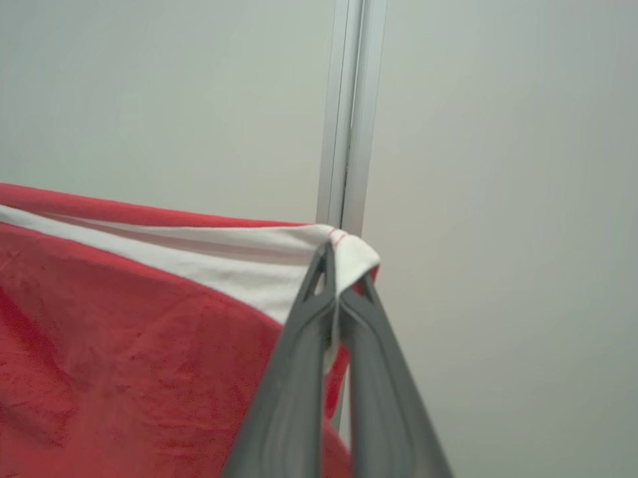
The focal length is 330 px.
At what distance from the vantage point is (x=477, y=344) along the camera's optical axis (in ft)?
1.410

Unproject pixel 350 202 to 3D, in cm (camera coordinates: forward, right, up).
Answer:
(46.9, 4.5, 5.5)

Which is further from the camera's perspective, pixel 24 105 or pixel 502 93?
pixel 24 105

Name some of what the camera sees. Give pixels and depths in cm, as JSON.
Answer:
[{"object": "metal wall post", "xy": [349, 99], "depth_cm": 45.5}]

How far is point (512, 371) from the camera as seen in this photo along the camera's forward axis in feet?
1.377

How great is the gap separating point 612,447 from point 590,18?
21.78 inches

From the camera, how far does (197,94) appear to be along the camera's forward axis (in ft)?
1.695

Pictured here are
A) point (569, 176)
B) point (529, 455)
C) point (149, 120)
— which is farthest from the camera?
point (149, 120)

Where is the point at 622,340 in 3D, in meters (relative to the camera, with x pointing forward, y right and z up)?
(0.384, 0.389, -0.131)

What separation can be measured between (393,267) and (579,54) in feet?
1.153

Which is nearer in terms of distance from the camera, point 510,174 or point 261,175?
point 510,174

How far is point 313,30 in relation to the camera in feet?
1.508

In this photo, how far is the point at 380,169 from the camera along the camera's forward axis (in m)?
0.450

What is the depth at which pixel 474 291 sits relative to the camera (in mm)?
425

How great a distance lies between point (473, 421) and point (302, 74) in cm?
54.9

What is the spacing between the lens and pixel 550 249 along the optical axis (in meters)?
0.397

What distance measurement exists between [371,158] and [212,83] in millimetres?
274

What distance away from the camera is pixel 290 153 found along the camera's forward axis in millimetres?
486
